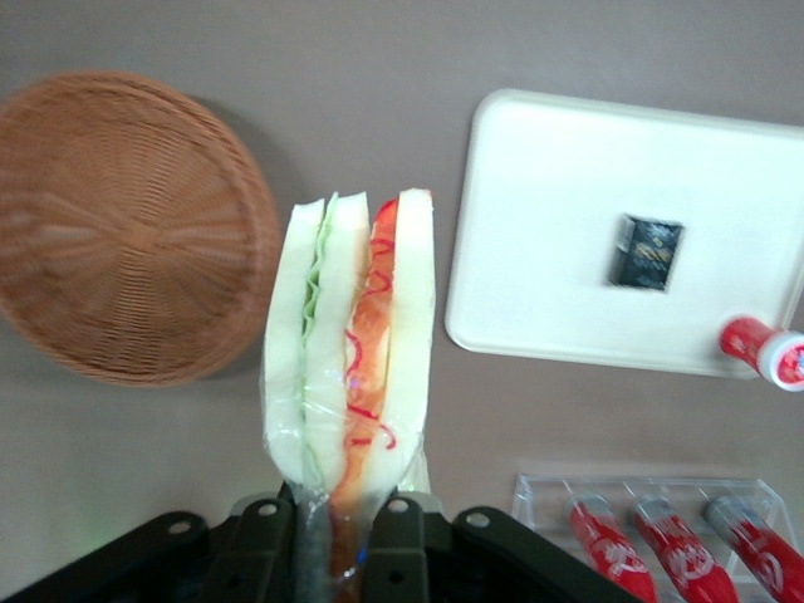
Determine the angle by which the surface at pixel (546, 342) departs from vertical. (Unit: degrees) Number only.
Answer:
90
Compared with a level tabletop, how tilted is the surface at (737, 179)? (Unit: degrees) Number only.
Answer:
0
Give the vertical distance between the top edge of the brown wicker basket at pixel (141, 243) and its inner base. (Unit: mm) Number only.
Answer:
45
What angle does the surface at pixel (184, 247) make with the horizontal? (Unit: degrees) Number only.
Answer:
3
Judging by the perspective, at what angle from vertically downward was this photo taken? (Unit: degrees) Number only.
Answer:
16
